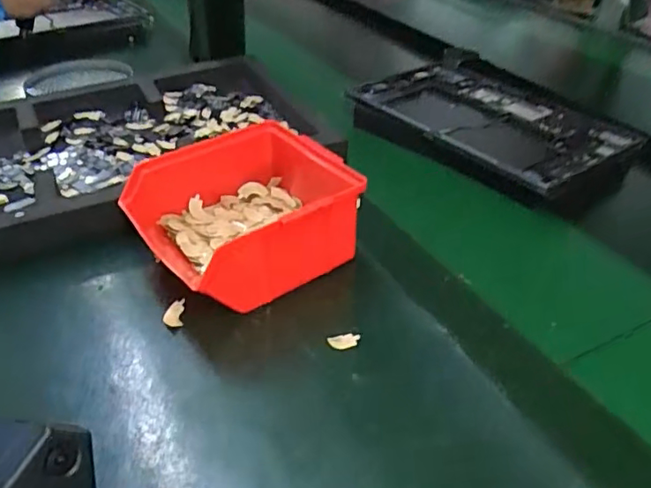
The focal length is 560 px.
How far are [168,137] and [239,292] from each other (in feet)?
0.777

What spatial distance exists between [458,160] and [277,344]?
0.257 meters

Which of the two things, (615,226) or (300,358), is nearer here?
(300,358)

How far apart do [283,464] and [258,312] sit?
107 mm

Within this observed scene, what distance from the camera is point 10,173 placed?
18.95 inches

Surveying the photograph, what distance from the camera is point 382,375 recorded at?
0.329 metres

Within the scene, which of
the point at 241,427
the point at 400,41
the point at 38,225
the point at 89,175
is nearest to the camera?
the point at 241,427

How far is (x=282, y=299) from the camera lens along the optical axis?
1.228 ft

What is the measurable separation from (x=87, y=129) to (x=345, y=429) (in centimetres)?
39.2

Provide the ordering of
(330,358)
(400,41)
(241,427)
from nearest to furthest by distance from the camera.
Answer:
(241,427)
(330,358)
(400,41)

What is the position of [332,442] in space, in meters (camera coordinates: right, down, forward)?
(0.003, 0.105, 0.297)

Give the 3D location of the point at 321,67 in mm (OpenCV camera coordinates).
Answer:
(-6, -267, 854)

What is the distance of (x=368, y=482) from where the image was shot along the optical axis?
282 mm

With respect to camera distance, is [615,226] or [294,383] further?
[615,226]

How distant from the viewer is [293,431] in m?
0.303

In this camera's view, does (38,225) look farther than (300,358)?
Yes

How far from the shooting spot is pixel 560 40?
1.014 metres

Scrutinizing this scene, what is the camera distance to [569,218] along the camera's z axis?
47.5 cm

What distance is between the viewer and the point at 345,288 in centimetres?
38.7

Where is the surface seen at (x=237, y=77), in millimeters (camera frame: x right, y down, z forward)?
(-93, -177, 600)

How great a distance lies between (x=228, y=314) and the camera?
0.368 meters

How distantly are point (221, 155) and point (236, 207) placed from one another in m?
0.042

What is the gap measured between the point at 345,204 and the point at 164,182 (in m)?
0.136
